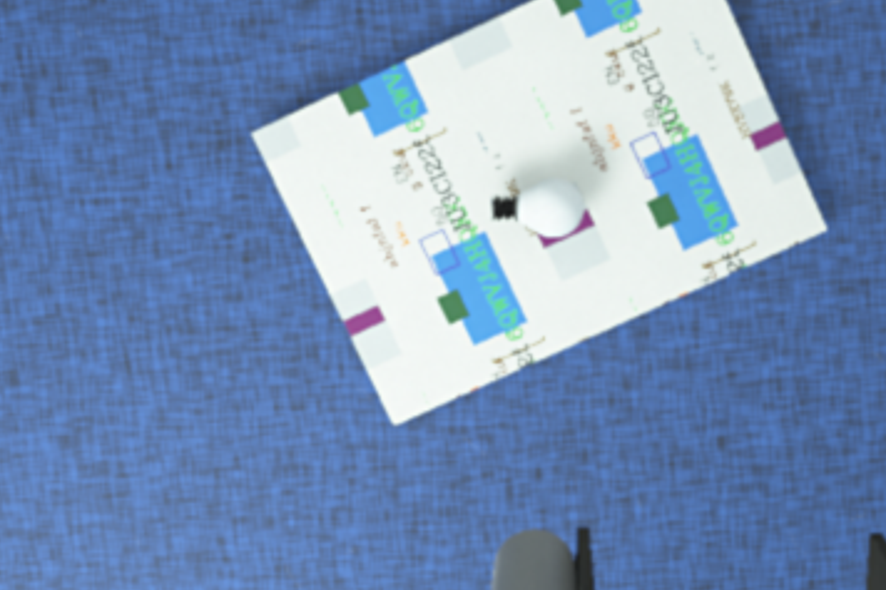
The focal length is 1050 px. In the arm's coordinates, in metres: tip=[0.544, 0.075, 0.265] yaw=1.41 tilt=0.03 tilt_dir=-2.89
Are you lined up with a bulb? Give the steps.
Bulb: pixel (543, 207)
Spot straight below the gripper: (612, 244)
Gap right in the image ≈ -0.031 m
Gap up in the image ≈ 0.018 m
Image right, in the arm's axes = (cos(yaw), sin(yaw)) = (cos(1.41), sin(1.41)) = (0.160, 0.987)
Image up, in the arm's axes = (-sin(yaw), cos(yaw)) = (-0.987, 0.160)
Move = gap right * image right + gap up * image up = -0.031 * (0.160, 0.987) + 0.018 * (-0.987, 0.160) = (-0.023, -0.028) m
New position = tip + move = (0.544, 0.075) + (-0.023, -0.028) = (0.521, 0.047) m
Length of the move = sqrt((-0.023)^2 + (-0.028)^2) = 0.036 m
Lined up (within 0.02 m)? 0.036 >= 0.02, so no
